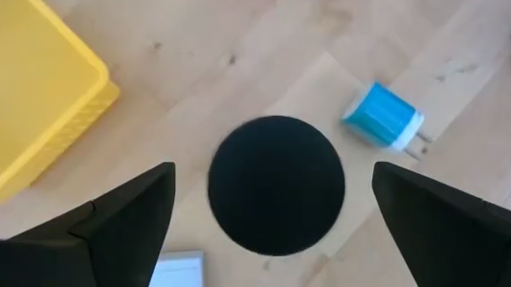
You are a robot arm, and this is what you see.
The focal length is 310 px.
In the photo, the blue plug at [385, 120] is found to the right of the gripper.
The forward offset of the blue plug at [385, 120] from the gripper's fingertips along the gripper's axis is 0.07 m.
